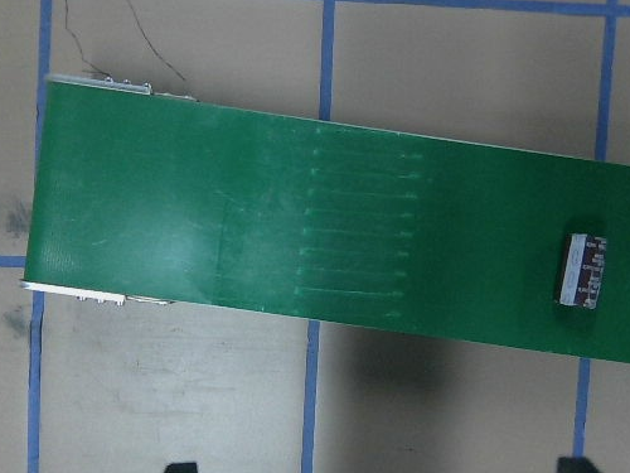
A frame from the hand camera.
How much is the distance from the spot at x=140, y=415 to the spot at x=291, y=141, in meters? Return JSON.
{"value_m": 0.275}
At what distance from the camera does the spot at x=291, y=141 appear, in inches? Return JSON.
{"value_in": 17.4}
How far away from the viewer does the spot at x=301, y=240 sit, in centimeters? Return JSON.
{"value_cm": 44.1}
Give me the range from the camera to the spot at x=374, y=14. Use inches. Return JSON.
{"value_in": 20.1}
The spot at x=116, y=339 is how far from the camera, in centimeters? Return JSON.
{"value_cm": 51.2}
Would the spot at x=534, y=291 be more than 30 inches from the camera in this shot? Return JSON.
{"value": false}
